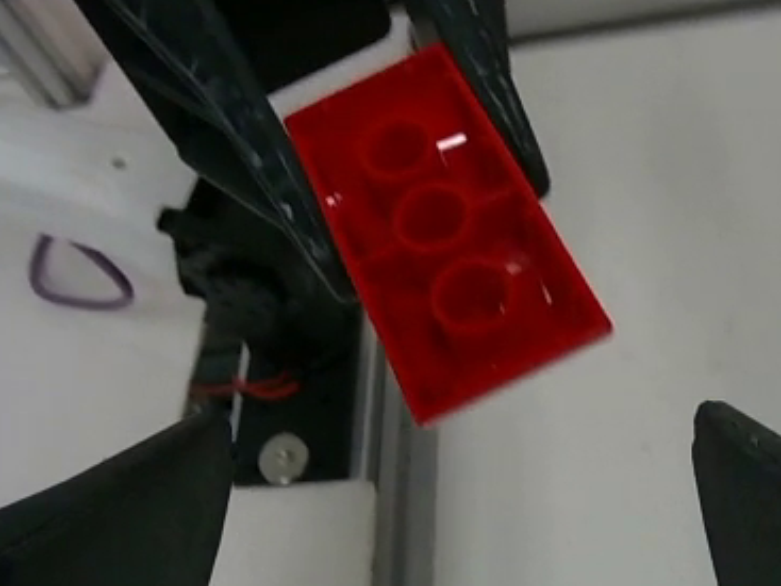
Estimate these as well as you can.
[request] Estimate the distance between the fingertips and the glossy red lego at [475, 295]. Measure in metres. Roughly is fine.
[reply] 0.03 m
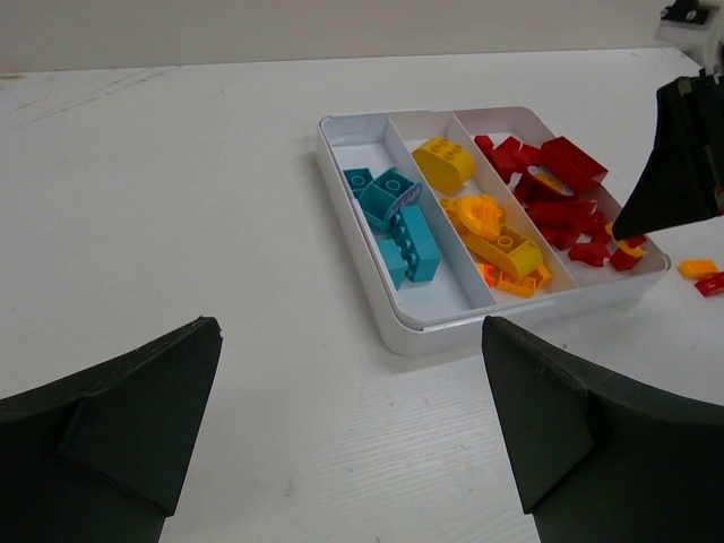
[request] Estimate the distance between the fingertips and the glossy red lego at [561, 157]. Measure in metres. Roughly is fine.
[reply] 0.38 m
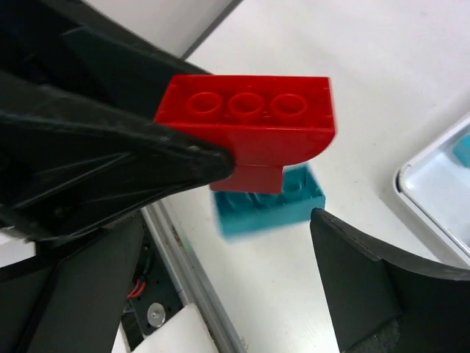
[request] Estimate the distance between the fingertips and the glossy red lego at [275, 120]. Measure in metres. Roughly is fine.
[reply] 0.06 m
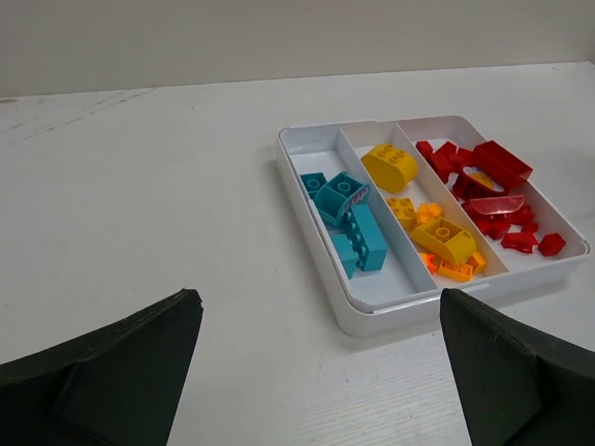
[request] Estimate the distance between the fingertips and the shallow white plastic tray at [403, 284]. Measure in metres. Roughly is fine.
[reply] 0.26 m
